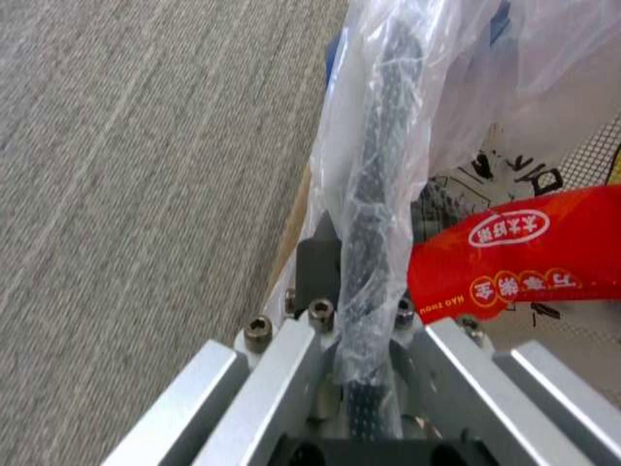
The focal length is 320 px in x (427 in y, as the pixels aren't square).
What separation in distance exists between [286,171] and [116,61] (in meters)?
0.264

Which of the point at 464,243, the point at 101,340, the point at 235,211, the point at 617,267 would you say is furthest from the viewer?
the point at 235,211

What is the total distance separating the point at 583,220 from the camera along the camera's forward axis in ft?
0.630

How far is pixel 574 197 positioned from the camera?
19.6cm

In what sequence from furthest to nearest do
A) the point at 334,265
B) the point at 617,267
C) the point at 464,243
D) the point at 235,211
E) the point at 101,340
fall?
1. the point at 235,211
2. the point at 101,340
3. the point at 464,243
4. the point at 617,267
5. the point at 334,265

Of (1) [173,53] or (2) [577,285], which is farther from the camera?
(1) [173,53]

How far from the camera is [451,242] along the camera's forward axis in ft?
0.815

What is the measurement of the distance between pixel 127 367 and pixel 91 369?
0.118 ft

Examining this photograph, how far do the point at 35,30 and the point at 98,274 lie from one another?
281 mm

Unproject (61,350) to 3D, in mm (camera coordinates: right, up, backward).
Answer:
(-270, -94, -338)

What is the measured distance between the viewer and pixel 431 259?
0.250 m

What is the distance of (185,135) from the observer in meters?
0.431

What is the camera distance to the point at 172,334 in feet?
1.205

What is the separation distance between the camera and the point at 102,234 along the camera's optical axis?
0.376m

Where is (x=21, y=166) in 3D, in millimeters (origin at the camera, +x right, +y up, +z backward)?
(-351, 63, -378)

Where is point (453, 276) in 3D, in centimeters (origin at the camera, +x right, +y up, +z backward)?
(11.0, -2.3, -23.9)

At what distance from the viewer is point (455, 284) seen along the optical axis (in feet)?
0.778

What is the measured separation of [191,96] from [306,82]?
0.172m

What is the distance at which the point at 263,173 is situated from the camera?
0.442m

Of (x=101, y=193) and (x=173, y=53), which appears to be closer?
(x=101, y=193)

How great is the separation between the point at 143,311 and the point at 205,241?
0.093 meters

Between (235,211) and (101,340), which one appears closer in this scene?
(101,340)

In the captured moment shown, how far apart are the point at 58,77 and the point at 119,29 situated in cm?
9.6
